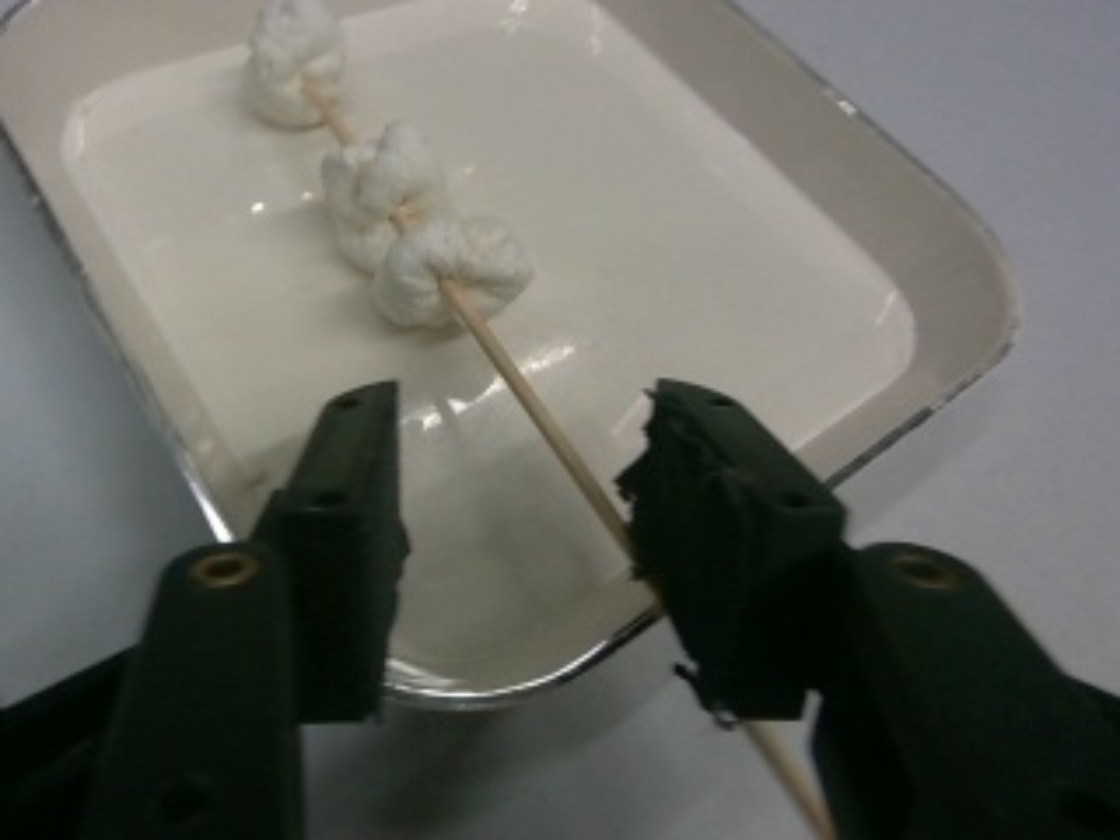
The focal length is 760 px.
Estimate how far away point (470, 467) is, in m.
0.124
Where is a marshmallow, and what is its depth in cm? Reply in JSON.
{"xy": [299, 50], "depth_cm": 14.8}
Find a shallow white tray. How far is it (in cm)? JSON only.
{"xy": [771, 271], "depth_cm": 15.6}
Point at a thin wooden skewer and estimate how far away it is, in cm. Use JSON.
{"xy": [785, 771], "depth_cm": 10.4}
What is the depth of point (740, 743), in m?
0.110
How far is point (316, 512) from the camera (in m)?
0.067
